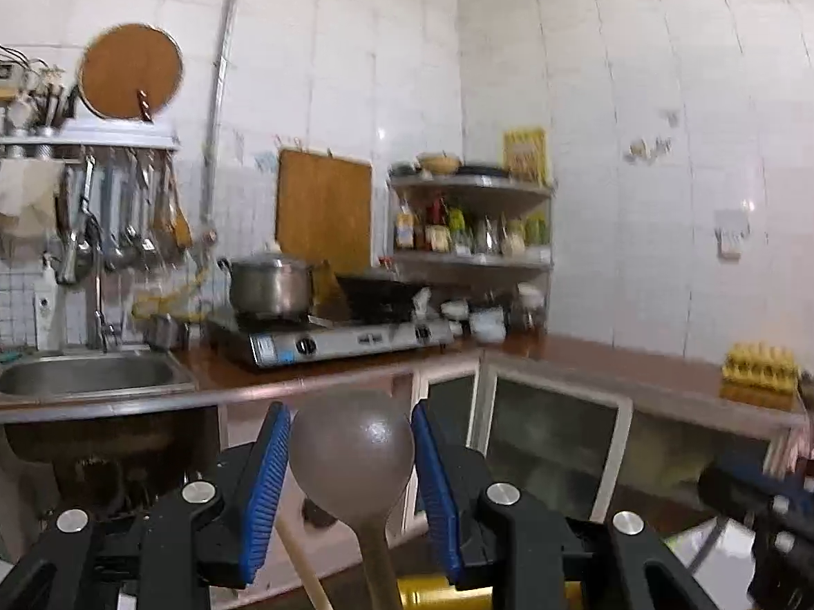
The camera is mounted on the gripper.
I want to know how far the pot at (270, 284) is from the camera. 1.139 meters
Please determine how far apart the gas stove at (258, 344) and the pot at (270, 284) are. 0.203 meters
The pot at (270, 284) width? 0.234 meters
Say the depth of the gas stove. 1.002 meters
